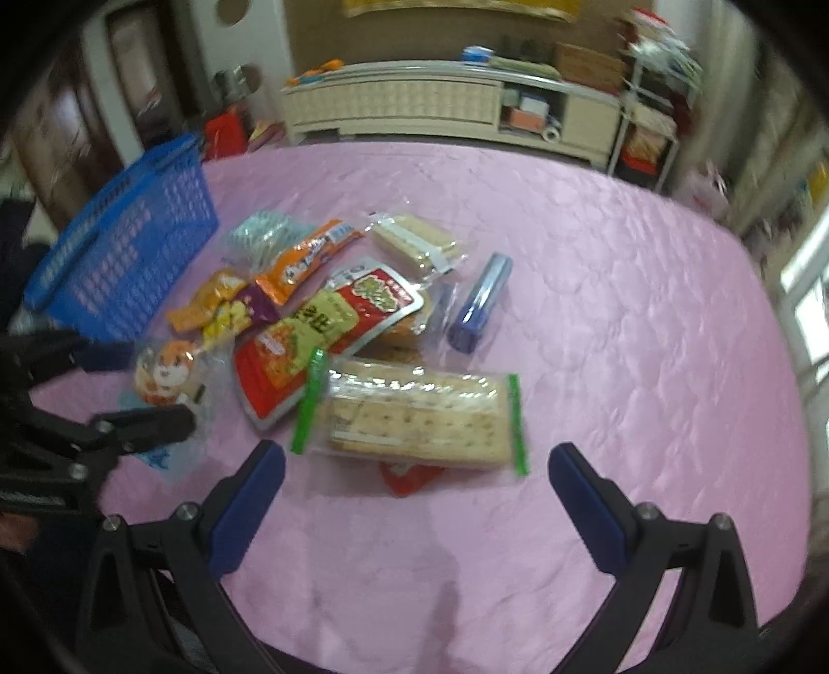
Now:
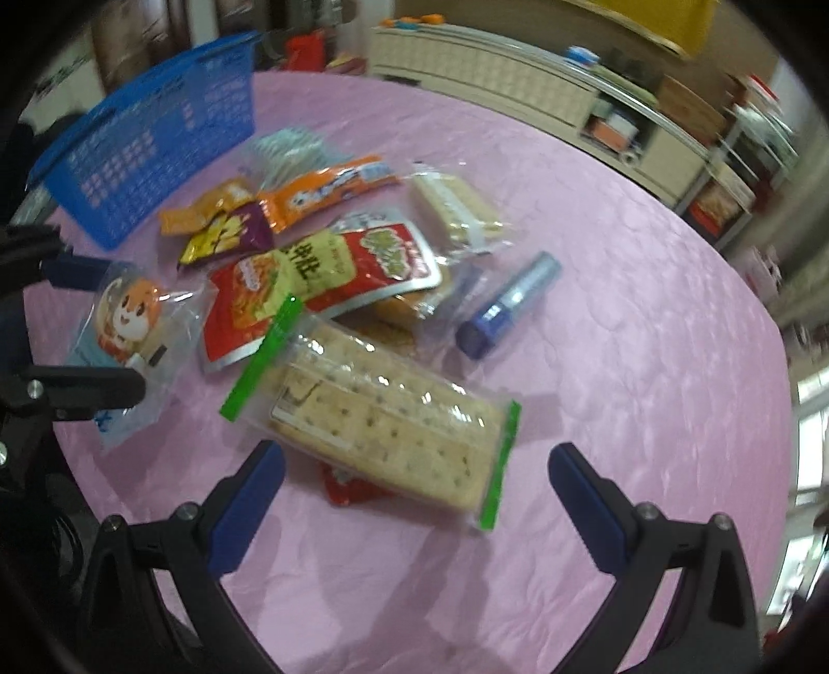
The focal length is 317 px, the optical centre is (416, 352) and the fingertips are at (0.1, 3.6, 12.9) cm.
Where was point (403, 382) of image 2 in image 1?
[422, 383]
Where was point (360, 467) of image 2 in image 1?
[412, 454]
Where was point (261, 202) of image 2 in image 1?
[257, 284]
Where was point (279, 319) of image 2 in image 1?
[313, 368]
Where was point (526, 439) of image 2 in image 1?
[530, 397]
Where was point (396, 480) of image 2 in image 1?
[441, 456]
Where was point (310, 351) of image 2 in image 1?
[345, 382]
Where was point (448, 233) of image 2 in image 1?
[416, 264]
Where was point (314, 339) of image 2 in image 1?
[346, 373]
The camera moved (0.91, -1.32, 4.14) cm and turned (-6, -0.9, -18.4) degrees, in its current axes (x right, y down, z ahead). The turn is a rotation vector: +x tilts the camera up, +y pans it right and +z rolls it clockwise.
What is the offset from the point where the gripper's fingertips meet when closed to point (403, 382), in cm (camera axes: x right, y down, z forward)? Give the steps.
Same point in image 1: (422, 383)
Lens distortion: small
Corrected for the turn = (422, 383) rotated by (6, 0.9, 18.4) degrees = (422, 351)
Shift in y = 351 - 382 = -31 px
Pixels from centre = 351 - 352 = -1 px
Depth = (focal length × move down - pixels from centre × move ahead) / shift = (317 × (-1.32) - (-1) × 4.14) / (-31) = (-418.44 - (-4.14)) / (-31) = -414.3 / (-31) = 13.4 cm
Right of the camera = (x - centre x) × depth / focal length = (403 - 416) × 13.4 / 317 = -0.5 cm
Down from the camera = (y - centre y) × depth / focal length = (382 - 352) × 13.4 / 317 = 1.3 cm
Offset = (right, down, depth) - fingertips = (-0.5, 1.3, 13.4) - (0.1, 3.6, 12.9) = (-0.6, -2.3, 0.5) cm
If I closed now, would that point be between the fingertips? no
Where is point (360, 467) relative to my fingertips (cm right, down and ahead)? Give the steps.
Same point in image 1: (412, 454)
Lens distortion: small
Corrected for the turn = (412, 454) rotated by (6, 0.9, 18.4) degrees = (391, 413)
Shift in y = 413 - 467 = -54 px
Pixels from centre = 413 - 352 = 61 px
Depth = (focal length × move down - pixels from centre × move ahead) / shift = (317 × (-1.32) - 61 × 4.14) / (-54) = (-418.44 - 252.54) / (-54) = -670.98 / (-54) = 12.4 cm
Right of the camera ≈ -2.3 cm
Down from the camera ≈ 4.8 cm
Offset = (right, down, depth) - fingertips = (-2.3, 4.8, 12.4) - (0.1, 3.6, 12.9) = (-2.4, 1.2, -0.5) cm
If I closed now, would that point be between the fingertips? maybe
